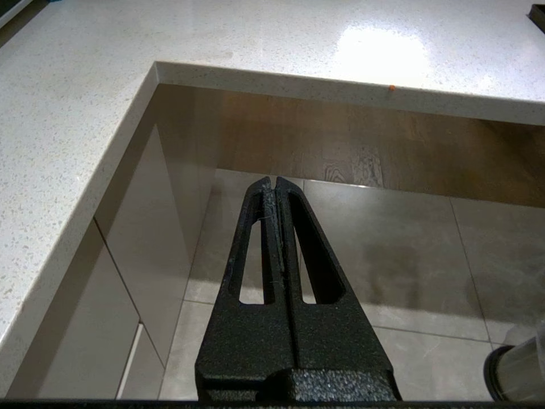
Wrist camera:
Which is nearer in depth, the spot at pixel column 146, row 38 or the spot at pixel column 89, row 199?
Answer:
The spot at pixel column 89, row 199
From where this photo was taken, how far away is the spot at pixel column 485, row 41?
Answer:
26.4 inches
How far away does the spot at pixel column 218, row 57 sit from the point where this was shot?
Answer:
22.2 inches
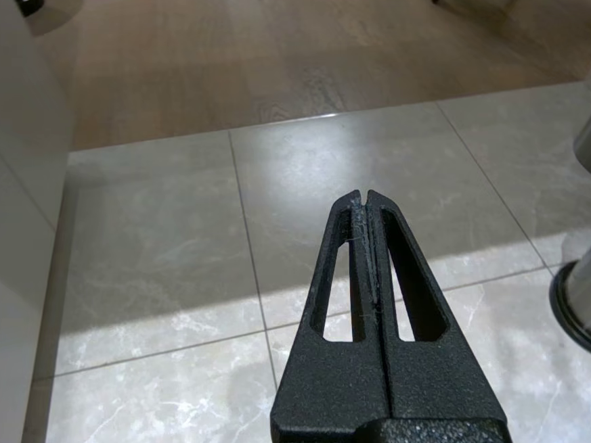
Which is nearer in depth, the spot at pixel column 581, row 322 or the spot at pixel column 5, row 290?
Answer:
The spot at pixel column 5, row 290
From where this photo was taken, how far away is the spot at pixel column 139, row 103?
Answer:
54.4 inches
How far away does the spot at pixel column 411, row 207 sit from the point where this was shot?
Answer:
39.7 inches
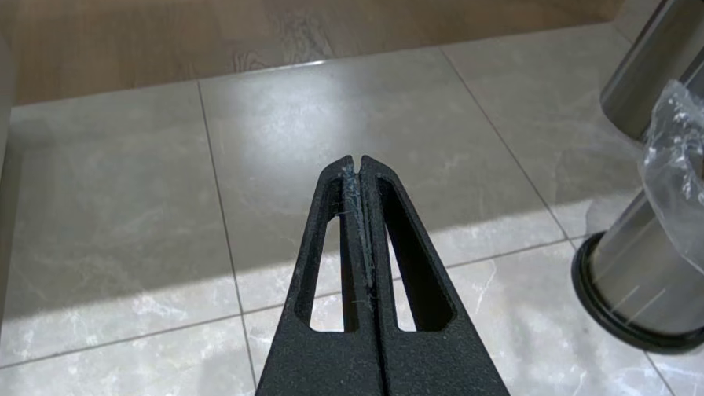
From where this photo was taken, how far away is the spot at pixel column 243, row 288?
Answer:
34.0 inches
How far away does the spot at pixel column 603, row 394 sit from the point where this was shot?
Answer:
31.7 inches
